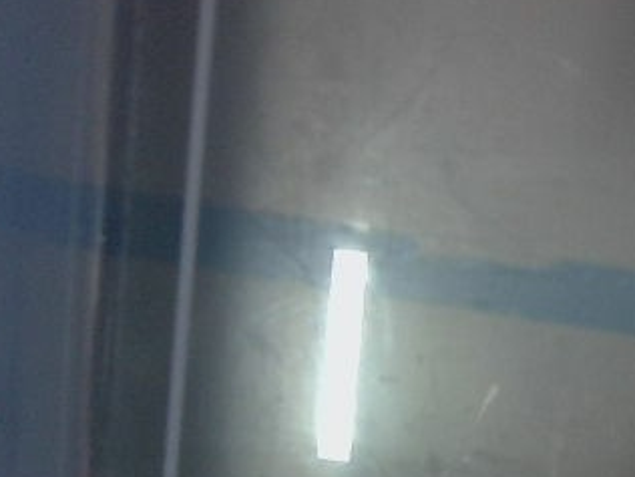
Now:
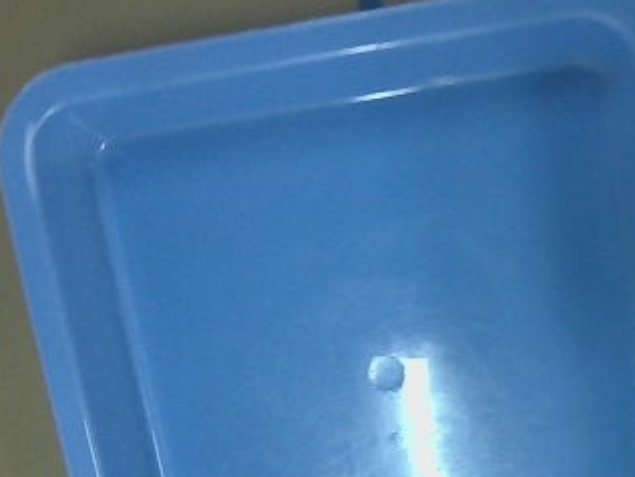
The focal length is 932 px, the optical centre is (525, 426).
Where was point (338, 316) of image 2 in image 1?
out of view
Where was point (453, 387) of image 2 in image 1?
out of view
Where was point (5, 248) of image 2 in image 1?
out of view
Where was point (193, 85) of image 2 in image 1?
out of view
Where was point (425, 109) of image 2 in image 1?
out of view
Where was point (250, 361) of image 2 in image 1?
out of view
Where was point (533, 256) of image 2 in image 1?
out of view
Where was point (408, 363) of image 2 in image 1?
out of view
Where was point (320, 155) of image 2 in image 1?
out of view
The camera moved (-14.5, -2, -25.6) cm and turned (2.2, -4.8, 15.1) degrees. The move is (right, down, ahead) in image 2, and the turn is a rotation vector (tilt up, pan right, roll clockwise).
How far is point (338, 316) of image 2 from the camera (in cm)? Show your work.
Match in image 1: out of view, so can't triangulate
Depth ≈ 39.4 cm
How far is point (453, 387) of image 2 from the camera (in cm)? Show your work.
Match in image 1: out of view, so can't triangulate
Depth ≈ 40.0 cm
